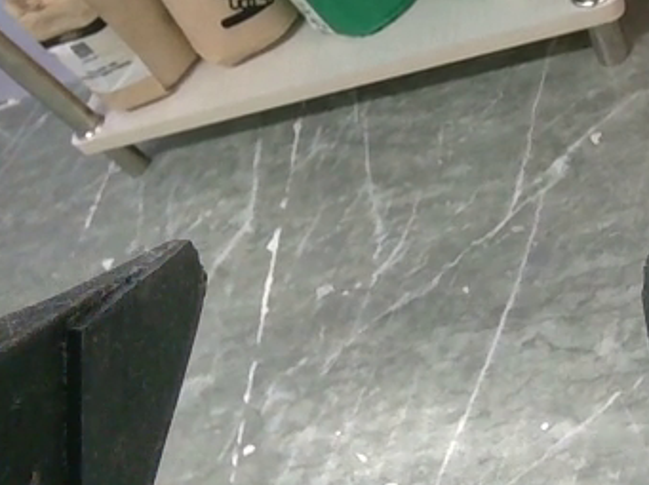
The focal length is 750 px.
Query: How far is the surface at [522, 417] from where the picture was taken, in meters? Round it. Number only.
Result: 0.43
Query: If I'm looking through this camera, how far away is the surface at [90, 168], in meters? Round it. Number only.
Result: 0.80
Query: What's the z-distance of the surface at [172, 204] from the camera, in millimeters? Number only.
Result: 703
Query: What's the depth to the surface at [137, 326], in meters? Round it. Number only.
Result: 0.12
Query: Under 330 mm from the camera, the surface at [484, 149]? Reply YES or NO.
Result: NO.
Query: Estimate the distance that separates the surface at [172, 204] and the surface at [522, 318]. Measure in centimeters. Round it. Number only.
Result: 36
